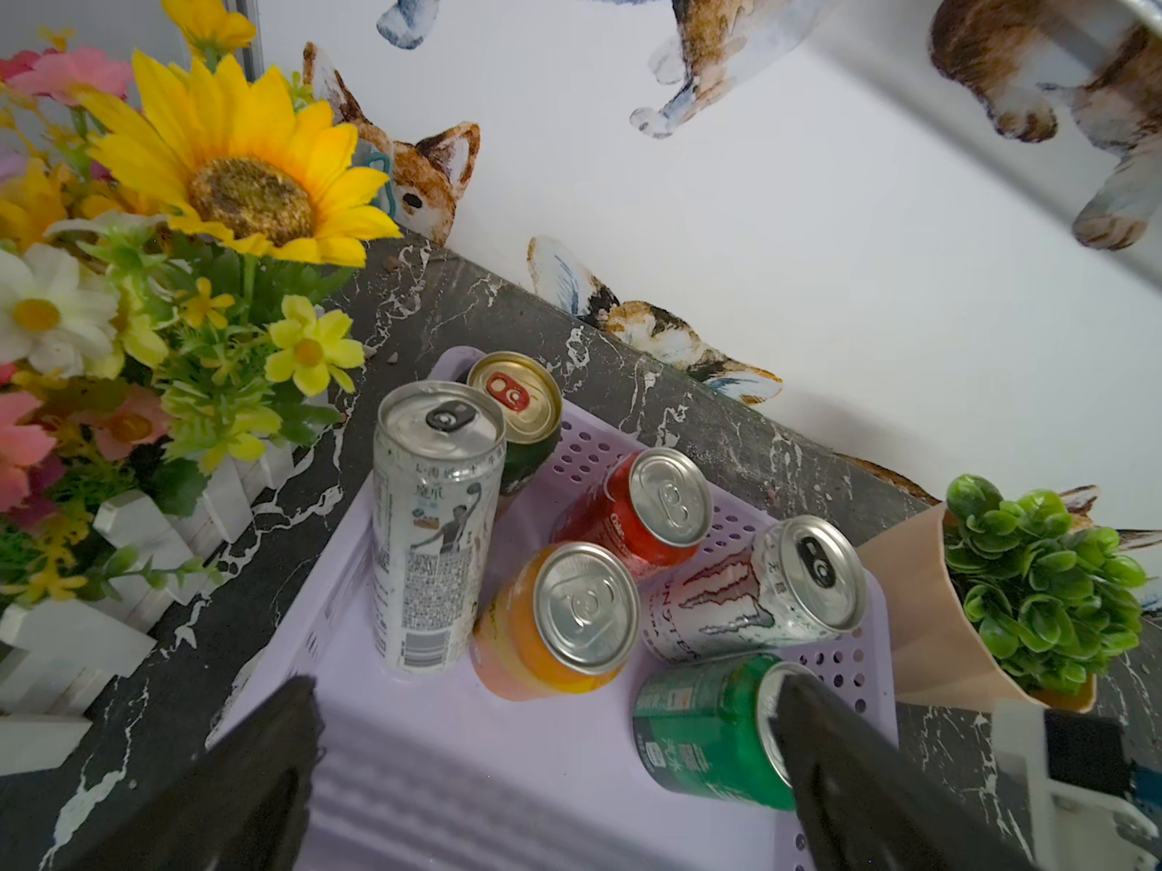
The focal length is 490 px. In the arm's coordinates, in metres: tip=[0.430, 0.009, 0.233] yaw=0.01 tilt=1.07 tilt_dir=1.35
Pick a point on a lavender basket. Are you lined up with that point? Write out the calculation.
Lavender basket: at (477, 769)
Where the gripper would land, going straight down: (408, 730)
Gap right in the picture ≈ 0.040 m
Gap up in the picture ≈ -0.016 m
Picture right, in the arm's axes = (cos(yaw), sin(yaw)) = (cos(0.01), sin(0.01)) = (1.000, 0.010)
Picture up, in the arm's axes = (-sin(yaw), cos(yaw)) = (-0.010, 1.000)
Move = gap right × picture right + gap up × picture up = 0.040 × (1.000, 0.010) + (-0.016) × (-0.010, 1.000) = (0.040, -0.016) m
New position = tip + move = (0.430, 0.009) + (0.040, -0.016) = (0.470, -0.007) m
Length of the move = √(0.040² + (-0.016)²) = 0.043 m
Lined up (within 0.02 m)? 0.043 ≥ 0.02, so no
